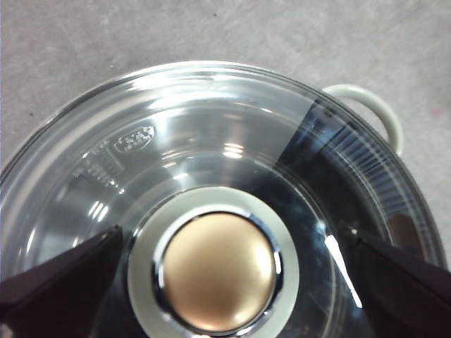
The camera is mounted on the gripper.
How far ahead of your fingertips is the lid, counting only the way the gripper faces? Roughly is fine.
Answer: 100 millimeters
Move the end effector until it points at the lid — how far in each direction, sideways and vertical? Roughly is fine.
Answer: left: 41 millimeters, then up: 7 millimeters
